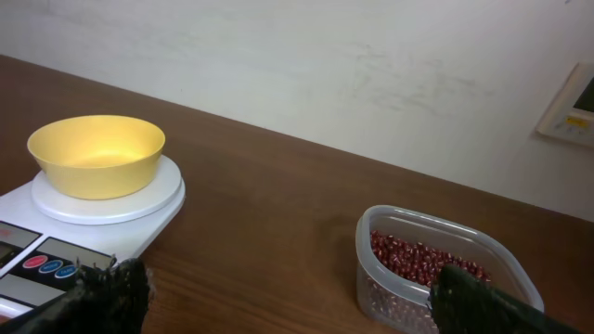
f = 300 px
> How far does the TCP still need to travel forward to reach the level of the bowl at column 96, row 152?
~25.3 centimeters
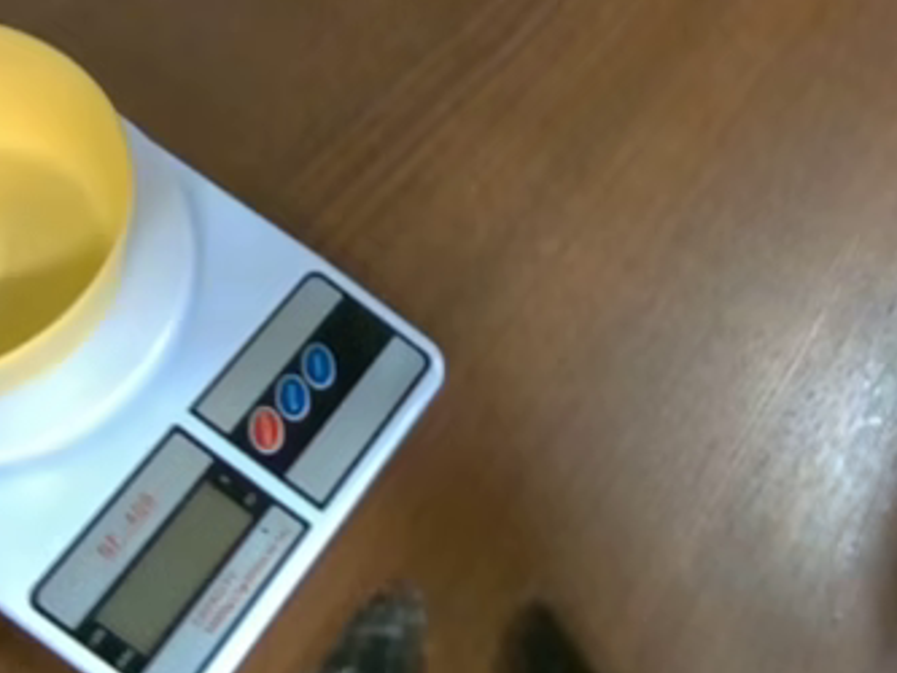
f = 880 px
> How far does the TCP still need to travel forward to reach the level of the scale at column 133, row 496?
~15.3 centimeters
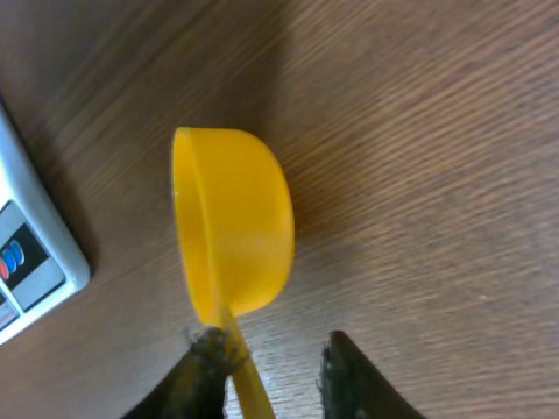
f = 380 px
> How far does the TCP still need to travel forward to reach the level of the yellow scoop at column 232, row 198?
~3.1 centimeters
